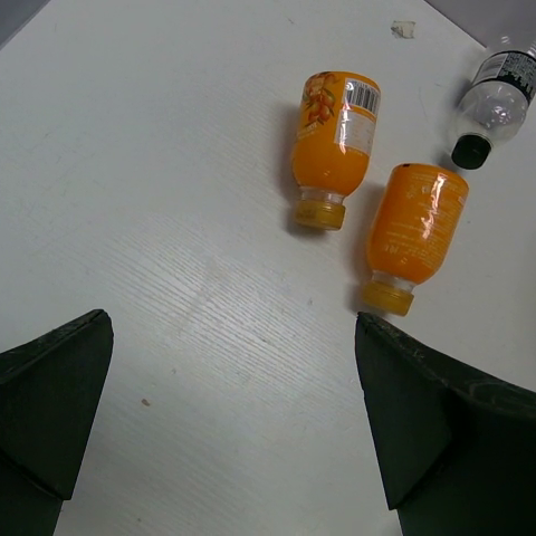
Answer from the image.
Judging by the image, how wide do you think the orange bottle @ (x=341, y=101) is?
about 2.3 inches
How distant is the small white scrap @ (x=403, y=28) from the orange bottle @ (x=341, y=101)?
about 7.7 inches
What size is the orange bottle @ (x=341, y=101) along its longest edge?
about 4.7 inches
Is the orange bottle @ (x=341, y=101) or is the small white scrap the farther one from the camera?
the small white scrap
